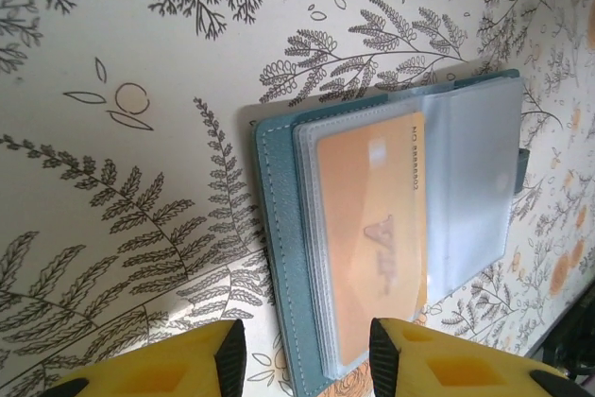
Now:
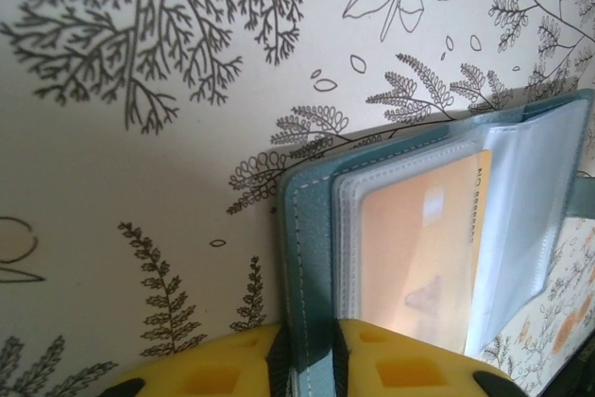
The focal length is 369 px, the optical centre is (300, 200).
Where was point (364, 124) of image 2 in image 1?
[348, 47]
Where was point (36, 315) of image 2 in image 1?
[148, 154]
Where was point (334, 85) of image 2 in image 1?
[324, 16]
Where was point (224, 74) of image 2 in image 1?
[252, 3]
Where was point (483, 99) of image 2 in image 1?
[441, 37]
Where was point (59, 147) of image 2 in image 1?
[160, 42]
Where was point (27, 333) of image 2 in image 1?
[143, 165]
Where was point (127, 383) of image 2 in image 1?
on the gripper
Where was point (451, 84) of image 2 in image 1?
[413, 23]
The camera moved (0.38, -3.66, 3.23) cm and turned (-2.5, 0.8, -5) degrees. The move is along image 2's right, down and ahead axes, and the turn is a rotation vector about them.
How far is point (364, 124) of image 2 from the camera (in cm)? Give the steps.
Same point in image 1: (348, 47)
Lens distortion: small
Corrected for the turn = (348, 47) rotated by (2.5, -0.8, 5) degrees = (358, 33)
Disparity in y = 33 - 124 = -91 px
Pixels from centre = 33 - 200 = -167 px
Depth = (focal length * move down - pixels from centre * move ahead) / disparity = (369 * (-3.66) - (-167) * 3.23) / (-91) = (-1350.54 - (-539.41)) / (-91) = -811.13 / (-91) = 8.9 cm
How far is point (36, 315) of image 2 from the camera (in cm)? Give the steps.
Same point in image 1: (148, 154)
Lens distortion: small
Corrected for the turn = (148, 154) rotated by (2.5, -0.8, 5) degrees = (146, 124)
Disparity in y = 124 - 315 = -191 px
Pixels from centre = 124 - 200 = -76 px
Depth = (focal length * move down - pixels from centre * move ahead) / disparity = (369 * (-3.66) - (-76) * 3.23) / (-191) = (-1350.54 - (-245.48)) / (-191) = -1105.06 / (-191) = 5.8 cm
